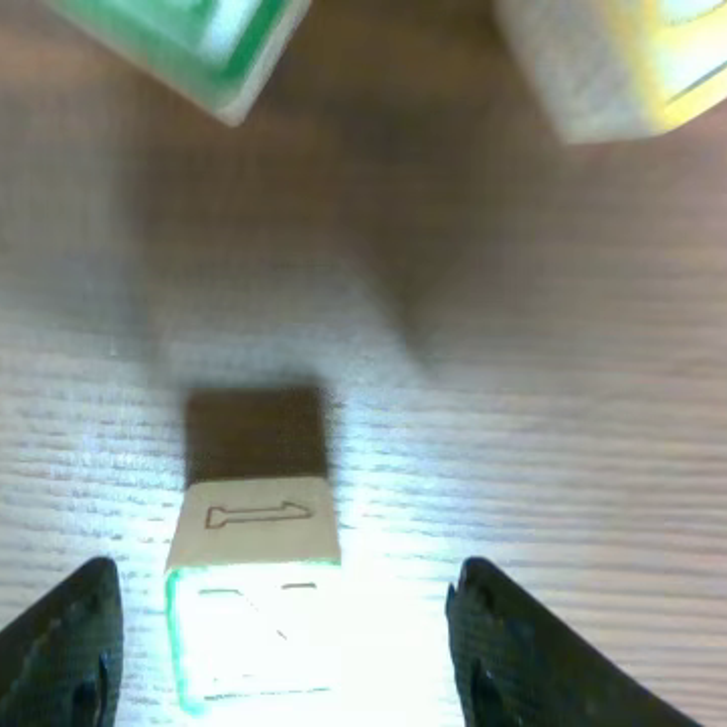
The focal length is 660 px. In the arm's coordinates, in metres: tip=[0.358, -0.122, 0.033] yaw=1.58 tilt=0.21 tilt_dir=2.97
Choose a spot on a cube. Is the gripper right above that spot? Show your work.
Cube: pixel (251, 574)
Where the gripper would land: (272, 548)
Gap right in the image ≈ -0.004 m
Gap up in the image ≈ -0.003 m
Image right, in the arm's axes = (cos(yaw), sin(yaw)) = (cos(1.58), sin(1.58)) = (-0.009, 1.000)
Image up, in the arm's axes = (-sin(yaw), cos(yaw)) = (-1.000, -0.009)
Move = gap right × image right + gap up × image up = -0.004 × (-0.009, 1.000) + (-0.003) × (-1.000, -0.009) = (0.003, -0.004) m
New position = tip + move = (0.358, -0.122) + (0.003, -0.004) = (0.361, -0.126) m
Length of the move = √(0.003² + (-0.004)²) = 0.005 m
Lined up (within 0.02 m)? 0.005 < 0.02, so yes
